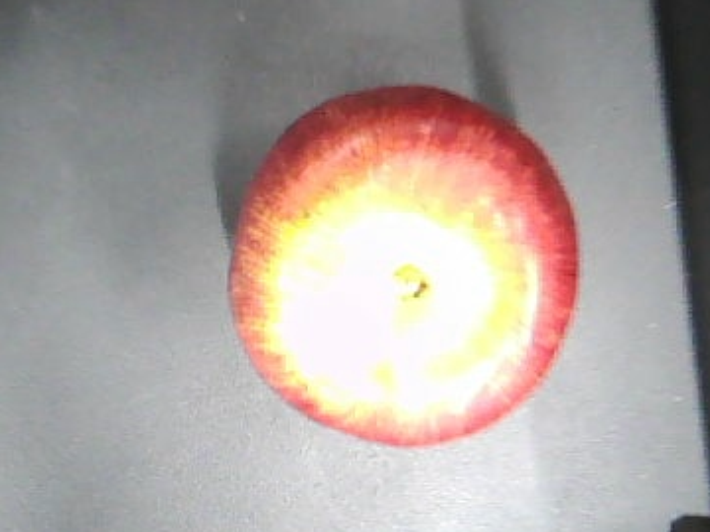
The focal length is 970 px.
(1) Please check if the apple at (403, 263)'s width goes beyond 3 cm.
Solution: yes
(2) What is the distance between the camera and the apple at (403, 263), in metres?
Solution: 0.186 m
